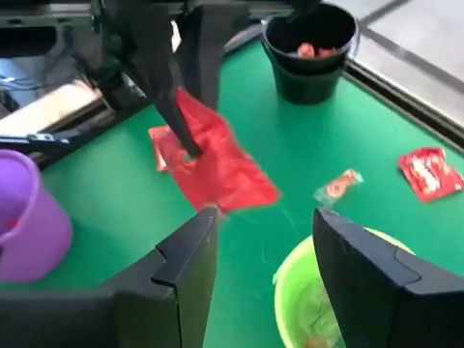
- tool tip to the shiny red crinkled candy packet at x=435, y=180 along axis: 12.5 inches
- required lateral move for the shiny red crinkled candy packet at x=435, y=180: right
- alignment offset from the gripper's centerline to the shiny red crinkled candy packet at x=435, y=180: 10.4 inches right, then 4.4 inches down
